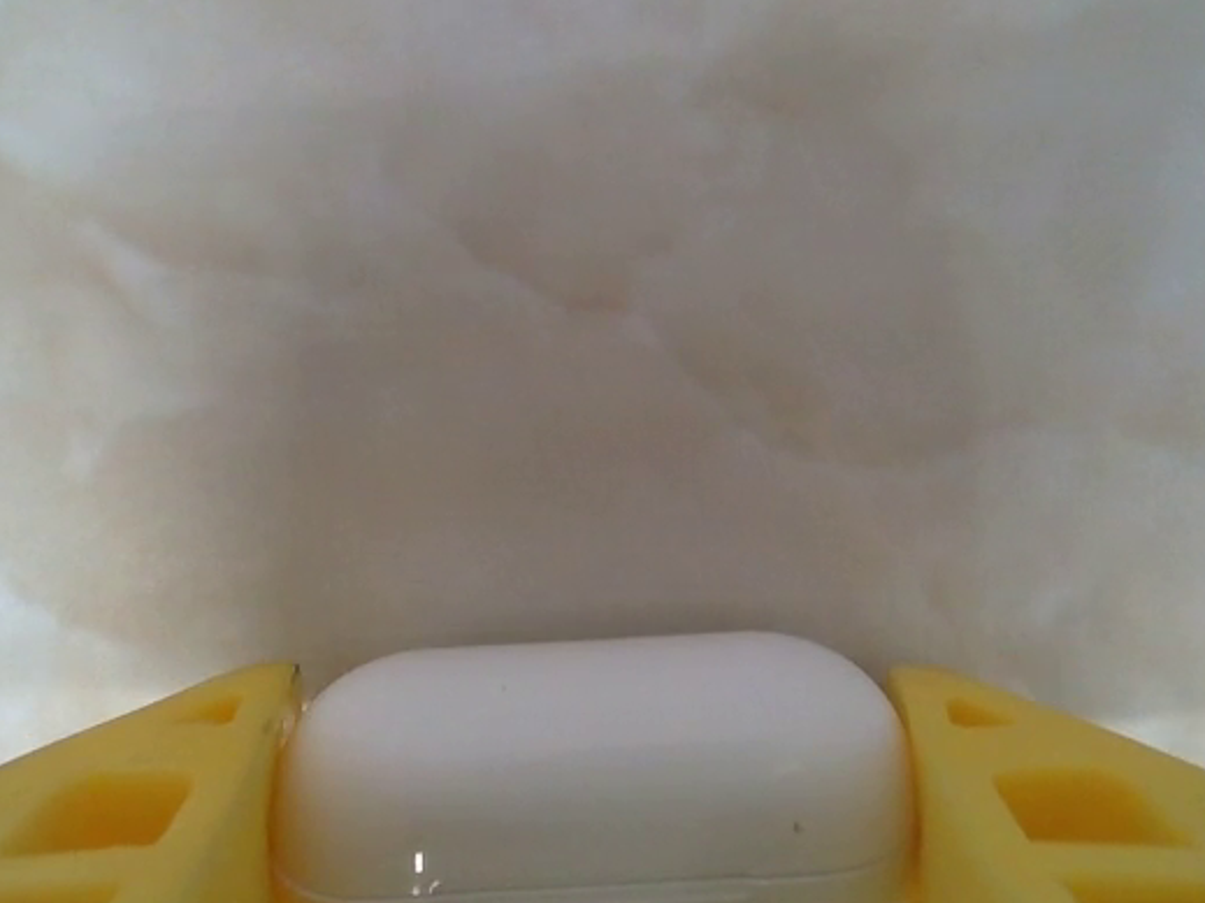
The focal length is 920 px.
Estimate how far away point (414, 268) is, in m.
0.09
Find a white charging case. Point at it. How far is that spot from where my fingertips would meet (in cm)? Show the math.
Where the fingertips would meet: pixel (596, 721), depth ~ 9.3 cm
White charging case: pixel (716, 778), depth ~ 7.2 cm
Ahead = object depth - fingertip depth = 7.2 - 9.3 = -2.1 cm
Right of the fingertips ~ 0.9 cm
Down from the fingertips ~ -0.3 cm
Straight-line distance = sqrt(ahead**2 + right**2 + down**2) = sqrt((-2.1)**2 + 0.9**2 + (-0.3)**2) = 2.3 cm
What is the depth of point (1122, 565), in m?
0.09
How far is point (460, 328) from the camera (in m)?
0.09
